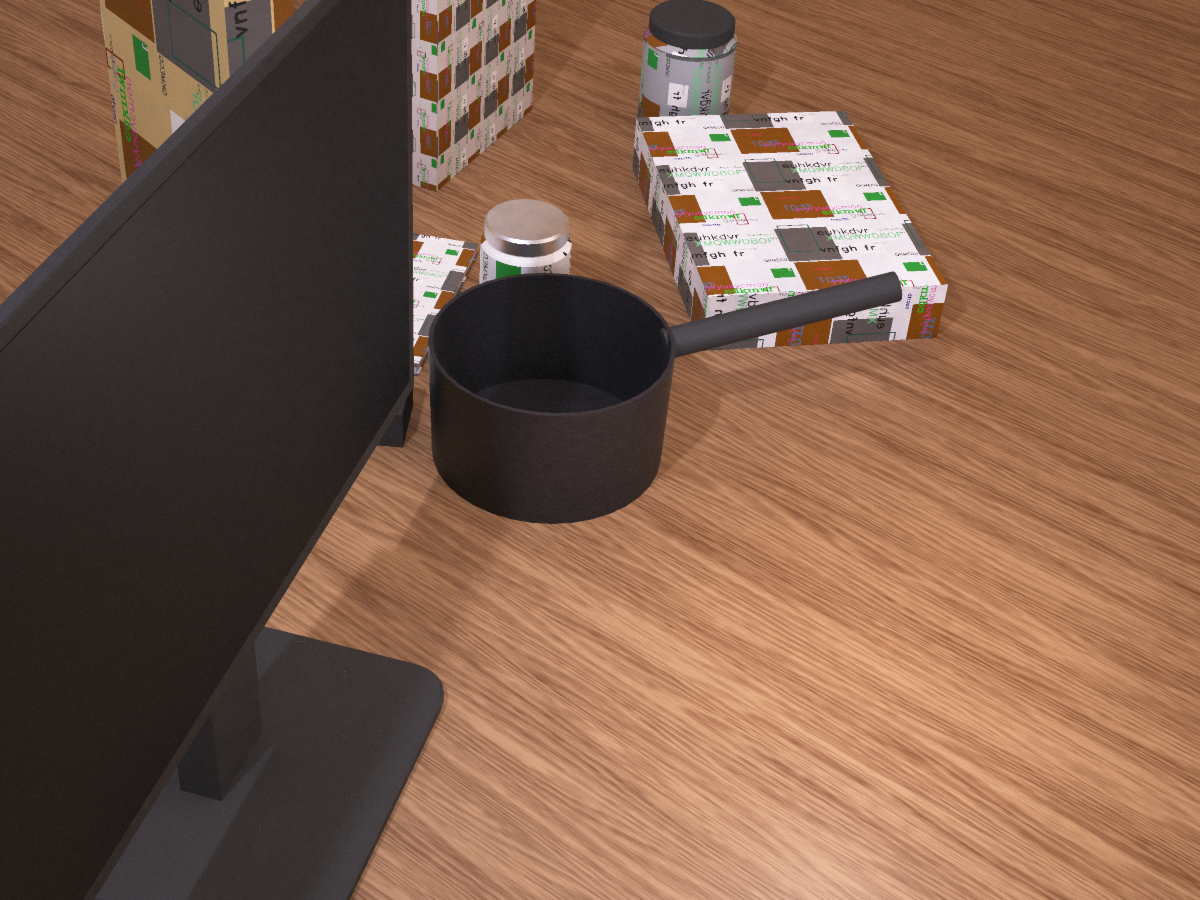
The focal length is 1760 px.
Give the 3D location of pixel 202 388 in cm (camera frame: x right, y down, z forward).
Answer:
(-18.4, -2.8, 81.5)

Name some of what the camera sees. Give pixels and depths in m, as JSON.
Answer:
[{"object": "box", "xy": [782, 221], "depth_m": 1.437}, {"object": "pot", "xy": [573, 369], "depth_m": 1.322}]

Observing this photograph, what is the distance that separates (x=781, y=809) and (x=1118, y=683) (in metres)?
0.25

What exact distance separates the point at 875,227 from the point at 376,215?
1.848ft

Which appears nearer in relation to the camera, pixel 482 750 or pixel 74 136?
pixel 482 750

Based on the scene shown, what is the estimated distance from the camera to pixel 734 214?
1.44 metres

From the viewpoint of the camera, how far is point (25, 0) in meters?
1.79

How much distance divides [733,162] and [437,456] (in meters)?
0.44

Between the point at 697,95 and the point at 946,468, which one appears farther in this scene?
the point at 697,95

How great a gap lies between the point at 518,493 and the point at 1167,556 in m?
0.45

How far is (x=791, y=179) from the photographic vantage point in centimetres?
149.2

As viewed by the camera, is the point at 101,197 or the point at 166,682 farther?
the point at 101,197

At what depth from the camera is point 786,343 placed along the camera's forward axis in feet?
4.55

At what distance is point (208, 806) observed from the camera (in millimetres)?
986

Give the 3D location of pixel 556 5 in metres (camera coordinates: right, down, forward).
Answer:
(-0.046, -0.467, 1.855)

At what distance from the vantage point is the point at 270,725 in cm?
103.5

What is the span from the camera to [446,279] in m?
1.42

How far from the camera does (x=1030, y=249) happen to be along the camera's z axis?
152.7cm
